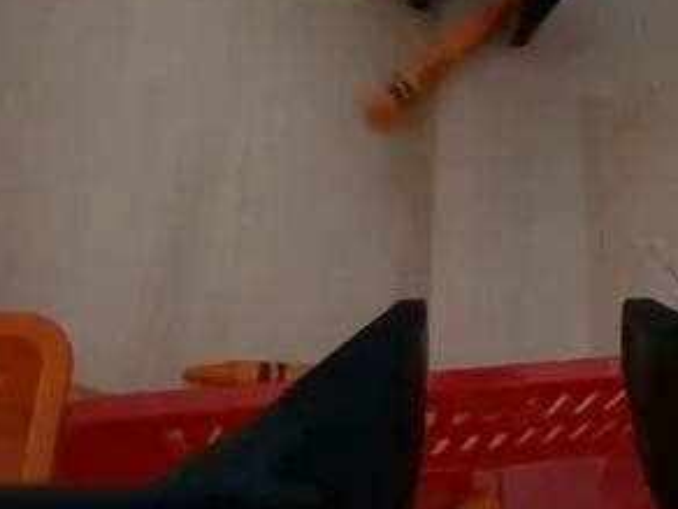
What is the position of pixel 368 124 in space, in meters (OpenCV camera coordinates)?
(0.009, -0.039, 0.228)

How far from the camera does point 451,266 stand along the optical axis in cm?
21.4

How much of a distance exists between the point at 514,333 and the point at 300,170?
0.077 meters

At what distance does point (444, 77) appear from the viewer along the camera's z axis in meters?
0.235

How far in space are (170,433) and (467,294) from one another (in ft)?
0.310

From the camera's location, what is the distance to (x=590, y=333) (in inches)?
8.25

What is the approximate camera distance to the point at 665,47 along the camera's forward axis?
0.806 ft

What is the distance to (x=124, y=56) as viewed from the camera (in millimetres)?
230

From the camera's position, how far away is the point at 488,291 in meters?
0.212

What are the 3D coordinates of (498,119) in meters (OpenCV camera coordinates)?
(0.050, -0.043, 0.231)

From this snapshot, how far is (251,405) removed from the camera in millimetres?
145

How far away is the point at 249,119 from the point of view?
0.741 feet

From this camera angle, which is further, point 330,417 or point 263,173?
point 263,173

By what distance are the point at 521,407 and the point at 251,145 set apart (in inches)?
4.30

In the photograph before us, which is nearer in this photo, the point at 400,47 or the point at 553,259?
the point at 553,259

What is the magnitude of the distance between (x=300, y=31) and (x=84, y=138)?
71 millimetres

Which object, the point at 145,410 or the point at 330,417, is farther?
the point at 145,410

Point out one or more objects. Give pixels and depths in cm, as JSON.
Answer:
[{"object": "loose orange crayon", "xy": [449, 59], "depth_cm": 23.4}]
